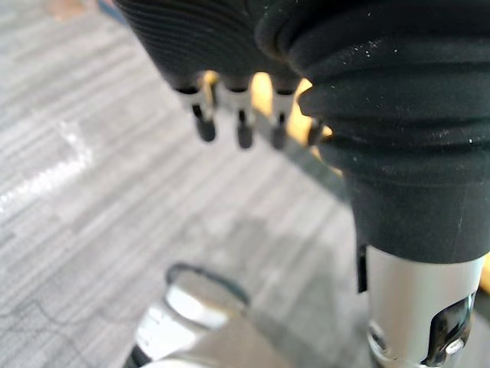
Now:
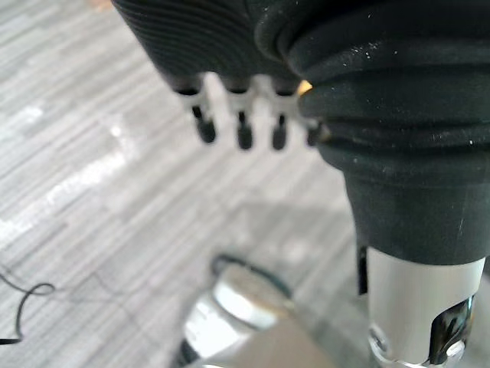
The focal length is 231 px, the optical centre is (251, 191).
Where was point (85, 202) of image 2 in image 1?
[34, 212]
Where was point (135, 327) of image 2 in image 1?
[84, 341]
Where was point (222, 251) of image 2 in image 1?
[178, 261]
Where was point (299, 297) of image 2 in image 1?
[257, 303]
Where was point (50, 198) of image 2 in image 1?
out of view
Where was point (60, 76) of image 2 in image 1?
[15, 83]
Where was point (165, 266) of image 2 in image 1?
[118, 276]
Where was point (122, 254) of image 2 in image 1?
[72, 265]
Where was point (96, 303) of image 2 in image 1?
[42, 318]
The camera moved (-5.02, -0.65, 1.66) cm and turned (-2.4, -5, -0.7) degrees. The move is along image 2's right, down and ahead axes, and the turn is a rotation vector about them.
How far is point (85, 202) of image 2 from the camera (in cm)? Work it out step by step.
Match in image 1: (34, 212)
Lens distortion: small
Without the rotation = (34, 212) rotated by (2.4, 5, 0.7) degrees = (69, 199)
Disparity in x = 69 − 85 = -16 px
Pixels from centre = 69 − 251 = -182 px
Depth = (focal length × move right − pixels from centre × move ahead) ÷ disparity = (231 × (-5.02) − (-182) × 1.66) ÷ (-16) = (-1159.62 − (-302.12)) ÷ (-16) = -857.5 ÷ (-16) = 53.6 cm
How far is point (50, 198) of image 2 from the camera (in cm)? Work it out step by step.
Match in image 1: out of view, so can't triangulate
Estimated depth ≈ 53.0 cm
